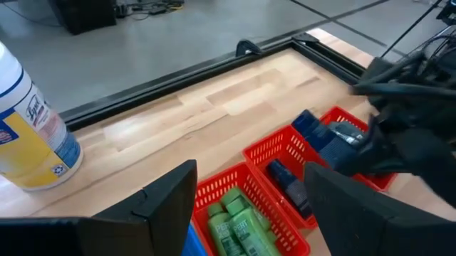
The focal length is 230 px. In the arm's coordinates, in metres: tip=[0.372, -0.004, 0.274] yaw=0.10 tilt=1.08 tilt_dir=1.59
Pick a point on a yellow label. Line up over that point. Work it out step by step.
Yellow label: at (29, 135)
Where the gripper would land: below the image
Error right in the image ≈ -0.253 m
Error up in the image ≈ 0.137 m
Image right, in the arm's axes = (cos(yaw), sin(yaw)) = (cos(0.10), sin(0.10)) = (0.995, 0.100)
Image up, in the arm's axes = (-sin(yaw), cos(yaw)) = (-0.100, 0.995)
Move = error right × image right + error up × image up = -0.253 × (0.995, 0.100) + 0.137 × (-0.100, 0.995) = (-0.265, 0.111) m
Target = tip + move = (0.372, -0.004) + (-0.265, 0.111) = (0.107, 0.107) m
Length of the move = √((-0.265)² + 0.111²) = 0.287 m
Already lined up (within 0.02 m)? 0.287 ≥ 0.02, so no
